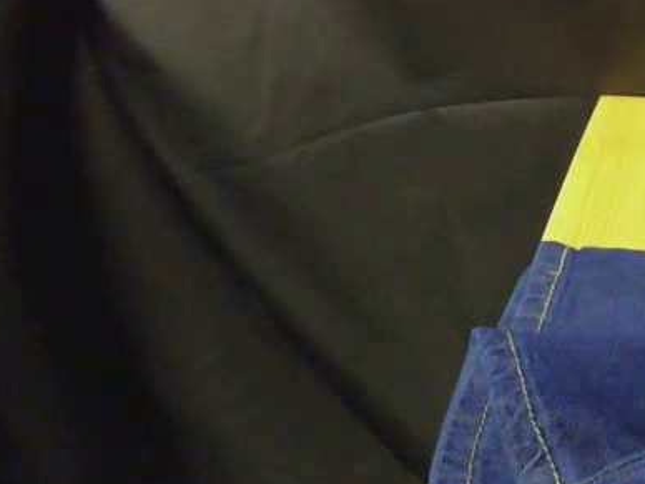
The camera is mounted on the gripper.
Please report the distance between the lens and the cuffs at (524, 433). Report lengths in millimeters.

Roughly 142 millimeters.

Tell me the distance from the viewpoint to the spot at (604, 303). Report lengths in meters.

Roughly 0.178 meters.

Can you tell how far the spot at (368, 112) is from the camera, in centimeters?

Roughly 48.1 centimeters.

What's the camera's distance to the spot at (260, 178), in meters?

Roughly 0.520 meters.

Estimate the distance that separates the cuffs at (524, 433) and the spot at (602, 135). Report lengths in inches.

Roughly 11.5 inches.

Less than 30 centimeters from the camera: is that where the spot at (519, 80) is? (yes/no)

No.

